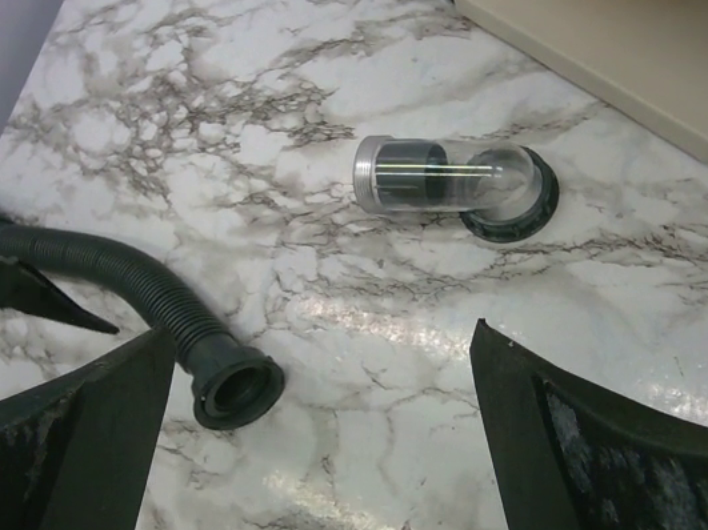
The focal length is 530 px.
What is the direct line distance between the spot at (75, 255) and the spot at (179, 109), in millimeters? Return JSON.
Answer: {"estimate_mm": 187}
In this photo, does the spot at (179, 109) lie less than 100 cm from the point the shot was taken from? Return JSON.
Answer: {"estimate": true}
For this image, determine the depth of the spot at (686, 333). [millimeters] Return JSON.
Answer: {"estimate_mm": 303}
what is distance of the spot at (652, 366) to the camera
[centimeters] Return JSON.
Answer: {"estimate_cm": 30.5}
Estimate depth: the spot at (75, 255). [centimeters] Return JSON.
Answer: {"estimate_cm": 48.9}
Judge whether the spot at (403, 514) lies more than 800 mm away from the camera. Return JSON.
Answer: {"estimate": false}
